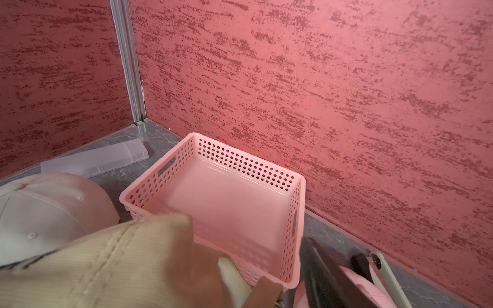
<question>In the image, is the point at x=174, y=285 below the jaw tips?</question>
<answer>Yes.</answer>
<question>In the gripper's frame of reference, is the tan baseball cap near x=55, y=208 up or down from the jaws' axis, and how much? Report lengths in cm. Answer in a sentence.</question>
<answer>The TCP, moving up or down in gripper coordinates to center on the tan baseball cap near x=55, y=208, needs to go 10 cm down.</answer>
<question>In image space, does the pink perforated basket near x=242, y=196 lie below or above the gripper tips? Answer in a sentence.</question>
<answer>In the camera image, the pink perforated basket near x=242, y=196 is above the gripper tips.</answer>
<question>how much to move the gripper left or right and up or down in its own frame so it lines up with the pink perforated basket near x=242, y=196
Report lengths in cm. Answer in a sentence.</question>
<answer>Move the gripper 1 cm to the left and 22 cm down.</answer>
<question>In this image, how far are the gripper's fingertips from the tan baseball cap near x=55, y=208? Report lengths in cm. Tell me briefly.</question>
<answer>32 cm from the fingertips.</answer>
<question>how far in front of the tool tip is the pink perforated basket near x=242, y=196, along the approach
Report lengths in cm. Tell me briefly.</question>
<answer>Roughly 30 cm.</answer>
